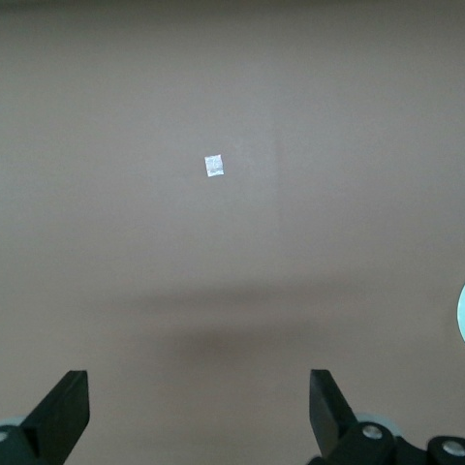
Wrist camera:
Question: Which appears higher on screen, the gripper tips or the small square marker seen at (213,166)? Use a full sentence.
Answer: In the image, the small square marker seen at (213,166) appears higher than the gripper tips.

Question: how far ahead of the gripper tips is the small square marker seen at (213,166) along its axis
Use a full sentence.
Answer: The forward offset of the small square marker seen at (213,166) from the gripper's fingertips along the gripper's pointing direction is 15.9 in.

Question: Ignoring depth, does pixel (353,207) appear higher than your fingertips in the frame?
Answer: Yes.

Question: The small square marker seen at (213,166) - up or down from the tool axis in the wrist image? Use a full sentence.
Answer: Per the wrist feed, pointing the jaws at the small square marker seen at (213,166) needs a move up.

